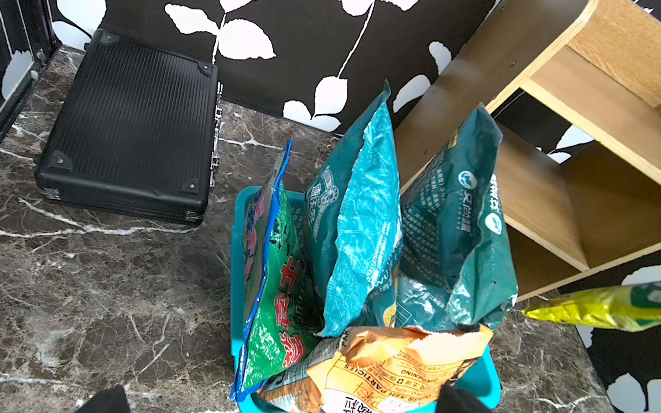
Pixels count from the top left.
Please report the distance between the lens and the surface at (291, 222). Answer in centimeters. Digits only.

29.1

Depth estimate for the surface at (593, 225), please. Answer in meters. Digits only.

0.591

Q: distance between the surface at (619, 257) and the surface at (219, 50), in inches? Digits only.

27.6

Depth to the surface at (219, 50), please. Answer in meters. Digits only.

0.572

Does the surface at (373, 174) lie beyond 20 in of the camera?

No.

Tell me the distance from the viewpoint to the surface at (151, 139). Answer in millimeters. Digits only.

417

